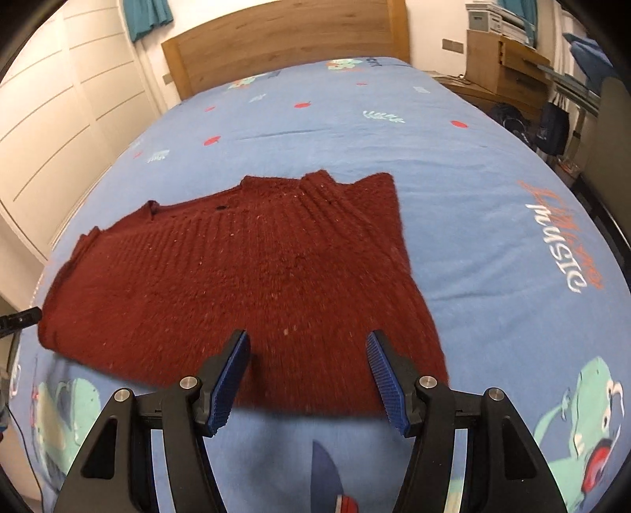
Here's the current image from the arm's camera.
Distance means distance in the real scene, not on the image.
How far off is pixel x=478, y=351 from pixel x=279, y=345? 15.0 cm
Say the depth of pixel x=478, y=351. 15.0 cm
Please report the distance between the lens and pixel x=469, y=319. 16.6 cm
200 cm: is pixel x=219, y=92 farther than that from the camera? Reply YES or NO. NO
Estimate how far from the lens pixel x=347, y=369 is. 13.7 cm
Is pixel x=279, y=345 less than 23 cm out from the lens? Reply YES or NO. YES
